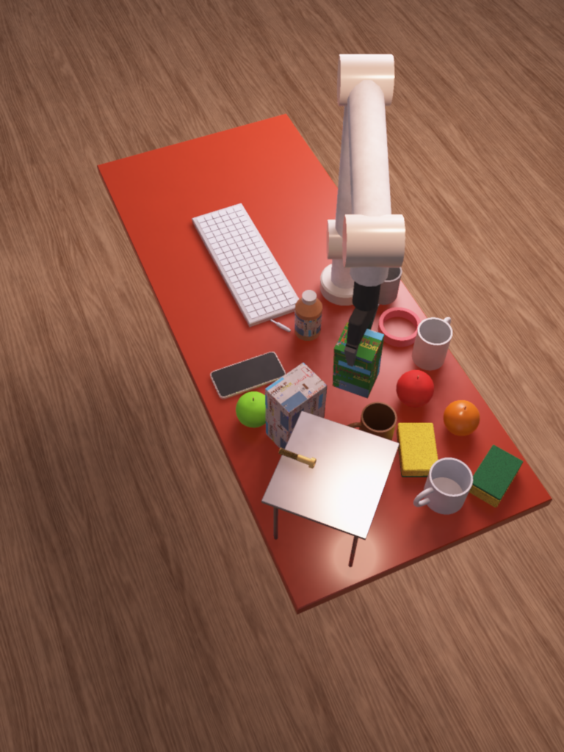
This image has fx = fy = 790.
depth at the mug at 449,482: 1.53 m
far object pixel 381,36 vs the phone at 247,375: Pixel 381,36
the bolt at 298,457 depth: 1.34 m
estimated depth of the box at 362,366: 1.45 m
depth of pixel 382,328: 1.72 m
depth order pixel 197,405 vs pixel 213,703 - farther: Pixel 197,405
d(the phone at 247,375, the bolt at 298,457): 0.36 m
